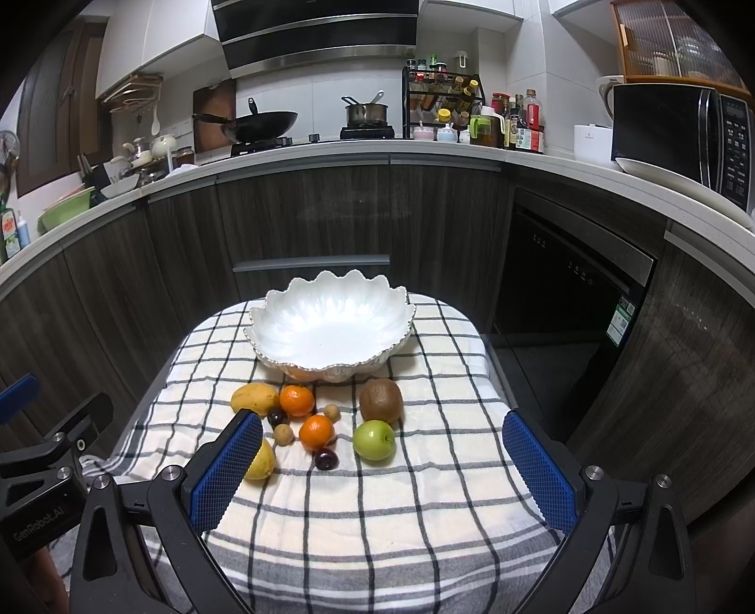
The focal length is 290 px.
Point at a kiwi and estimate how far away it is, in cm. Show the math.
Pixel: (381, 401)
Edge pixels: (359, 401), (402, 401)
Span in the image = 402 - 359 = 43 px
True span ~ 5.5 cm
Depth = focal length * true span / span in the image = 290 * 5.5 / 43 = 37.1 cm
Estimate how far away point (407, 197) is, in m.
0.864
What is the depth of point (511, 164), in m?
0.769
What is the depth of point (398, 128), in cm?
118.9
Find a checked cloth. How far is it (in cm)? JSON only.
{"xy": [436, 527], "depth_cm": 24.9}
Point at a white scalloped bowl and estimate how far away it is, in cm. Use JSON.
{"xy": [331, 329], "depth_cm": 53.9}
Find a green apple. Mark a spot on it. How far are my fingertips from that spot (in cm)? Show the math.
Where the fingertips would meet: at (384, 404), depth ~ 12.9 cm
Green apple: at (373, 436), depth ~ 31.0 cm
Ahead = object depth - fingertip depth = 31.0 - 12.9 = 18.1 cm
Right of the fingertips ~ -1.1 cm
Down from the fingertips ~ 8.8 cm
Total distance = sqrt(ahead**2 + right**2 + down**2) = sqrt(18.1**2 + (-1.1)**2 + 8.8**2) = 20.2 cm
